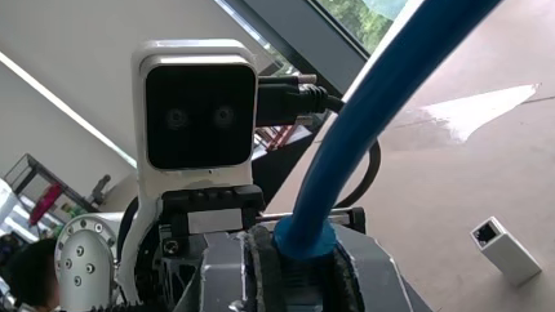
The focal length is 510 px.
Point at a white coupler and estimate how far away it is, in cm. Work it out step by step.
Location: (504, 250)
Opposite edges: (493, 263), (517, 241)
Size in pixels = √((517 − 493)² + (263 − 241)²) = 33 px
Actual size ≈ 1.7 cm
Distance from the camera = focal length × actual size / size in pixels = 510 × 1.7 / 33 = 26.3 cm
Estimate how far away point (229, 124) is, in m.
0.20
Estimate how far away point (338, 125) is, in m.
0.07
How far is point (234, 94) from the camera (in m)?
0.19
